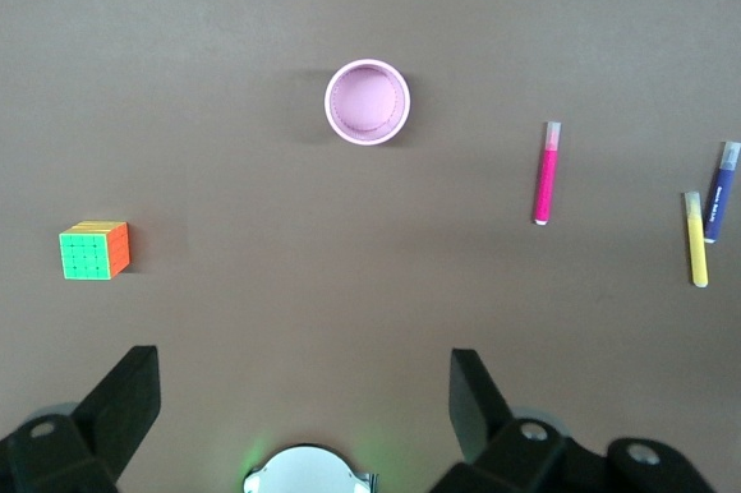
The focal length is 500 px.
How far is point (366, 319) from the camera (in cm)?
68.1
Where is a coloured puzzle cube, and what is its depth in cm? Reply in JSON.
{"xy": [95, 252], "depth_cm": 60.9}
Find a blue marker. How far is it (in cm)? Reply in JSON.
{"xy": [717, 206], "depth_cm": 62.8}
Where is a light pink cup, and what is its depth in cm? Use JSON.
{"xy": [367, 101], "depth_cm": 61.1}
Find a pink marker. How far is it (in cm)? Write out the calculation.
Position in the image: (552, 136)
Edges: (540, 224), (554, 122)
Size in pixels = sqrt((554 - 540)**2 + (224 - 122)**2) = 103 px
True size ~ 13.1 cm
Depth = focal length * true size / size in pixels = 500 * 13.1 / 103 = 63.6 cm
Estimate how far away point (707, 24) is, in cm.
58.8
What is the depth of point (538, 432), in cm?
10.3
